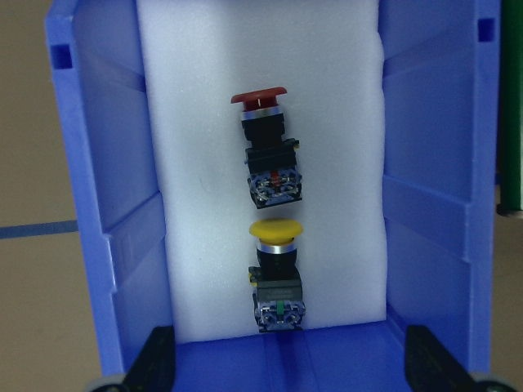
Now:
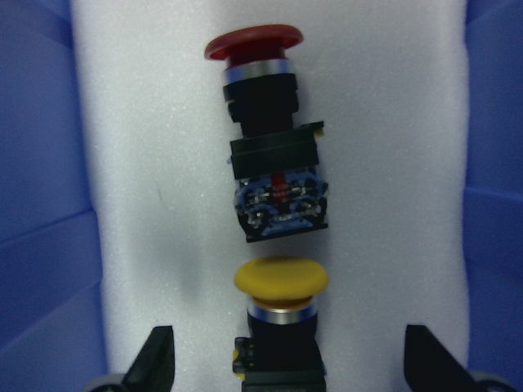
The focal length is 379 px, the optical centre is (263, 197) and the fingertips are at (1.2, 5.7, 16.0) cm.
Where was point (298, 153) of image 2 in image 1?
[285, 158]
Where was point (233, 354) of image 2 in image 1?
[248, 275]
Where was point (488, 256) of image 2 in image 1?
[394, 216]
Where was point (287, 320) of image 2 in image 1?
[280, 251]
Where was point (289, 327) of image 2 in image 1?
[281, 256]
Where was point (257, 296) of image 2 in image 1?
[263, 238]
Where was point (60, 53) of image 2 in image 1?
[141, 97]
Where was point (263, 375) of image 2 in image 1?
[267, 283]
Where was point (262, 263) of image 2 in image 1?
[264, 221]
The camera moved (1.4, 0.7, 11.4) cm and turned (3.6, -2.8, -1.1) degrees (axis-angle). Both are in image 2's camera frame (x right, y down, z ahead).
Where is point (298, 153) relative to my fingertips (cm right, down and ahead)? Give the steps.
Match in image 1: (285, 158)
Lens distortion: small
With the camera's turn undone = (285, 158) rotated by (-3.6, 2.8, 1.1) degrees = (304, 182)
Disparity in y = 182 - 153 = 29 px
Pixels from centre = 182 - 197 = -15 px
Depth = (focal length × move down - pixels from centre × move ahead) / disparity = (379 × 0.7 - (-15) × 11.4) / 29 = (265.3 - (-171)) / 29 = 436.3 / 29 = 15.0 cm
Right of the camera = (x - centre x) × depth / focal length = (298 - 263) × 15.0 / 379 = 1.4 cm
Down from the camera = (y - centre y) × depth / focal length = (153 - 197) × 15.0 / 379 = -1.7 cm
From the fingertips = (right, down, depth) - fingertips = (1.4, -1.7, 15.0) - (1.2, 5.7, 16.0) = (0.2, -7.4, -1.0) cm
Would closing now pinch that exact spot? no
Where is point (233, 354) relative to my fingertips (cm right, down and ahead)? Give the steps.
Match in image 1: (248, 275)
Lens distortion: small
With the camera's turn undone = (248, 275) rotated by (-3.6, 2.8, 1.1) degrees = (265, 300)
Disparity in y = 300 - 354 = -54 px
Pixels from centre = 300 - 197 = 103 px
Depth = (focal length × move down - pixels from centre × move ahead) / disparity = (379 × 0.7 - 103 × 11.4) / (-54) = (265.3 - 1174.2) / (-54) = -908.9 / (-54) = 16.8 cm
Right of the camera = (x - centre x) × depth / focal length = (233 - 263) × 16.8 / 379 = -1.3 cm
Down from the camera = (y - centre y) × depth / focal length = (354 - 197) × 16.8 / 379 = 7.0 cm
From the fingertips = (right, down, depth) - fingertips = (-1.3, 7.0, 16.8) - (1.2, 5.7, 16.0) = (-2.5, 1.3, 0.8) cm
Would closing now pinch that exact spot? maybe
